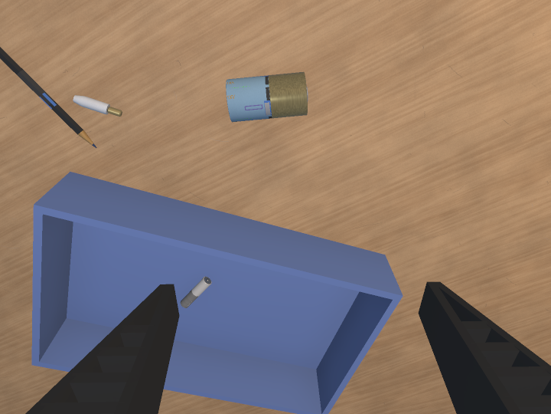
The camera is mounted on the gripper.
- Quick one: depth of the plug at (96, 105) (centimeters)? Tell me briefly.
- The range from the camera to the plug at (96, 105) is 31.3 centimeters.
- Quick one: depth of pixel (193, 46) (centimeters)? Tell me briefly.
- The range from the camera to pixel (193, 46) is 30.0 centimeters.
- Quick one: depth of pixel (180, 87) (centimeters)? Tell me briefly.
- The range from the camera to pixel (180, 87) is 31.5 centimeters.
- Quick one: depth of the bin at (233, 320) (centimeters)? Tell me briefly.
- The range from the camera to the bin at (233, 320) is 44.1 centimeters.
- Quick one: depth of the pencil at (44, 95) (centimeters)? Tell me briefly.
- The range from the camera to the pencil at (44, 95) is 31.0 centimeters.
